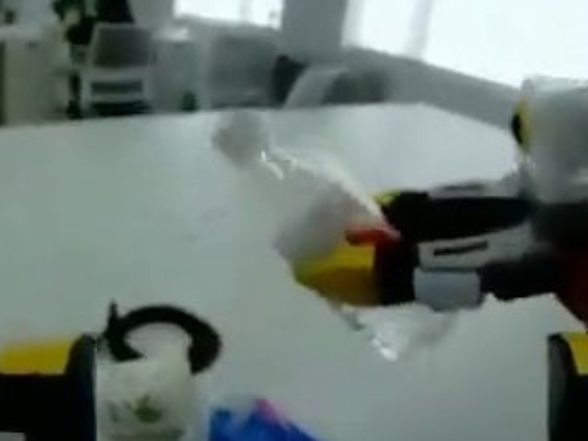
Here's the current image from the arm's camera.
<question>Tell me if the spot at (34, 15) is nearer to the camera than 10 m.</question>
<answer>Yes</answer>
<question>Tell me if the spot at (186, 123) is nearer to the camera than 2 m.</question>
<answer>Yes</answer>
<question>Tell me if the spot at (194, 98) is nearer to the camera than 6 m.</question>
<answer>Yes</answer>
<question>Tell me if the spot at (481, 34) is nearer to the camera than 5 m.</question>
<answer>Yes</answer>
